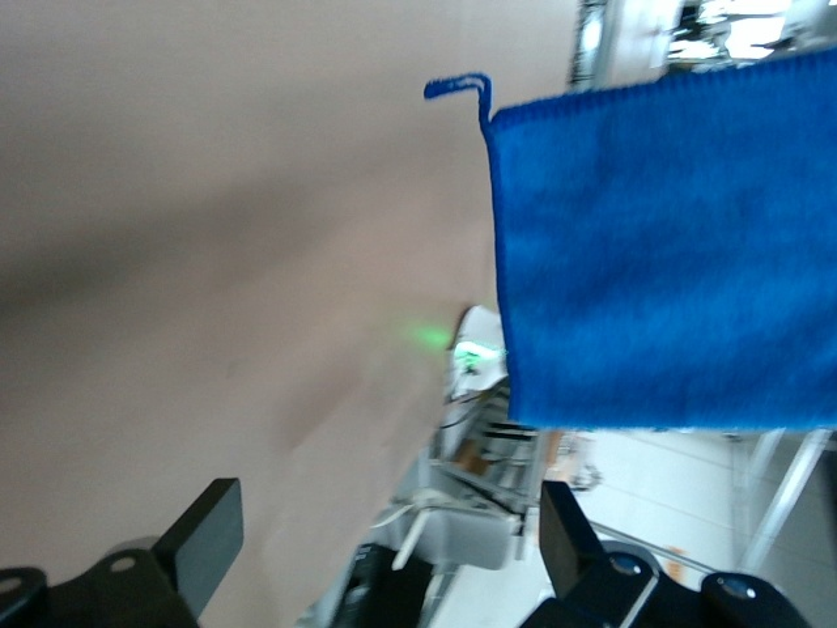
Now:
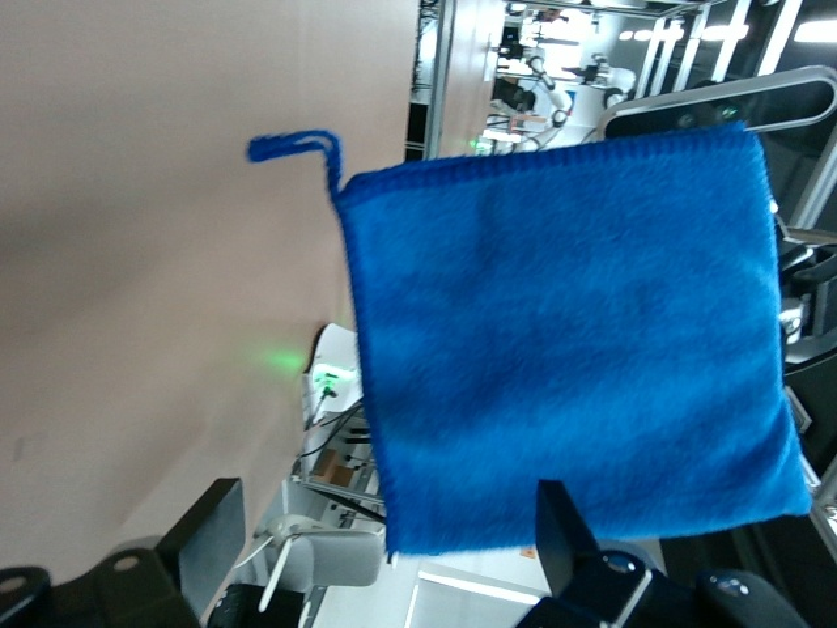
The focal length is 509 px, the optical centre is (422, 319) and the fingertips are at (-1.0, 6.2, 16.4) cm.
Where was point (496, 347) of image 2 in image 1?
[609, 251]
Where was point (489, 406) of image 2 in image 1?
[601, 298]
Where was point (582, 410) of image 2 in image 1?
[685, 307]
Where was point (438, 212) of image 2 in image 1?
[565, 138]
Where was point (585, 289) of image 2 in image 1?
[689, 198]
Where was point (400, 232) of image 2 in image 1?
[533, 155]
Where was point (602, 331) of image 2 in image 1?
[704, 235]
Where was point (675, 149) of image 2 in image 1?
[778, 71]
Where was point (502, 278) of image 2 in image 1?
[616, 191]
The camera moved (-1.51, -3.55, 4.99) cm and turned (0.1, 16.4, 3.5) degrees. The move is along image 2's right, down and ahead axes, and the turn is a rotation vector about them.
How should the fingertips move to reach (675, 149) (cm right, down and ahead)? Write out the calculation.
Same point in image 1: (778, 71)
Lens distortion: small
With the camera's turn undone = (778, 71) rotated by (-0.1, -16.4, -3.5) degrees = (580, 90)
Parallax in x = 580 − 675 = -95 px
Pixels from centre = 580 − 422 = 158 px
Depth = (focal length × move right − pixels from centre × move ahead) ÷ parallax = (509 × (-1.51) − 158 × 4.99) ÷ (-95) = (-768.59 − 788.42) ÷ (-95) = -1557.01 ÷ (-95) = 16.4 cm
Right of the camera = (x − centre x) × depth ÷ focal length = (675 − 422) × 16.4 ÷ 509 = 8.2 cm
Down from the camera = (y − centre y) × depth ÷ focal length = (149 − 319) × 16.4 ÷ 509 = -5.5 cm
Offset = (right, down, depth) − fingertips = (8.2, -5.5, 16.4) − (-1.0, 6.2, 16.4) = (9.2, -11.7, 0.0) cm
Would the fingertips close on that exact spot? no
